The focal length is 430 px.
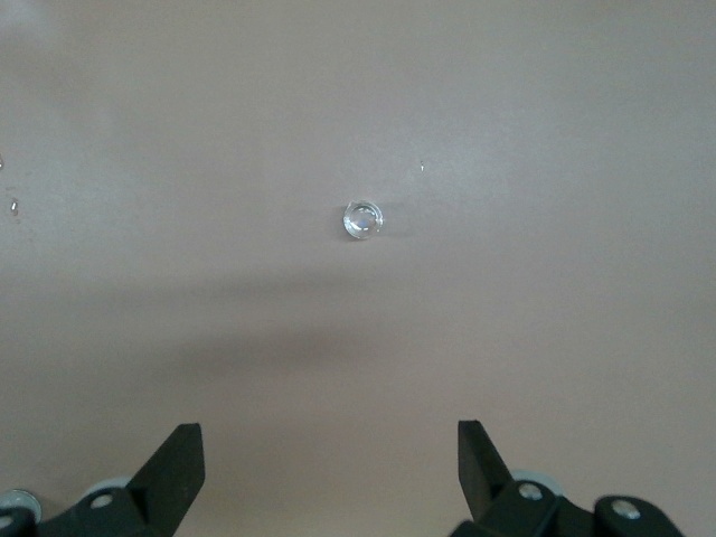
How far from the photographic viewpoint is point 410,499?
654 millimetres

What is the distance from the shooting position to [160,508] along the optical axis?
0.122 meters

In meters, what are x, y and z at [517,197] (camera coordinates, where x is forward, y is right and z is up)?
(0.593, 0.215, 0.100)

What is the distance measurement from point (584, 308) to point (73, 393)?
0.758 m

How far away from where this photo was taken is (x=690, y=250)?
598mm

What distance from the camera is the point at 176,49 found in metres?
0.575

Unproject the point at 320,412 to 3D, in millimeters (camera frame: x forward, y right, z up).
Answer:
(637, -59, -209)

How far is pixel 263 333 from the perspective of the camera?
62.3 cm

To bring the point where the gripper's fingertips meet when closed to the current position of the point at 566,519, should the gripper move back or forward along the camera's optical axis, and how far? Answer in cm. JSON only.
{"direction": "back", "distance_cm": 6.3}

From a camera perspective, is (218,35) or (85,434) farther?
(85,434)

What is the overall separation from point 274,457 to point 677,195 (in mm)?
685

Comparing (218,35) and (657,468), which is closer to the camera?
(218,35)

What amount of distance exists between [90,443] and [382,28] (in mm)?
733

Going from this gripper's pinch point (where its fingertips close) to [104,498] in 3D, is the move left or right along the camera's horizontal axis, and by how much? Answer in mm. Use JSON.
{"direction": "left", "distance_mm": 53}

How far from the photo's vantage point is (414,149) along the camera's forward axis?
1.927ft

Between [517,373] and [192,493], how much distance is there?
0.562 meters

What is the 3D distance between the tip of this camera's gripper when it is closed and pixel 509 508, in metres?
0.078

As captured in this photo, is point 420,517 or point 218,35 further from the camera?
point 420,517

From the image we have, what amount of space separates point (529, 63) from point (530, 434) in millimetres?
524

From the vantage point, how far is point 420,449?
2.109ft

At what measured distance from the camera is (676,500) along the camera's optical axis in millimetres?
647

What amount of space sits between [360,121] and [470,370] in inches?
15.10

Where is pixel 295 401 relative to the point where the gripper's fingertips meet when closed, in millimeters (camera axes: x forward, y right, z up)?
(472, -84, -132)

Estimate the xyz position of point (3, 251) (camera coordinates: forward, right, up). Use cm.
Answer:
(61.4, -51.1, 2.7)

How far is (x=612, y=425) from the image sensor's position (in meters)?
0.633
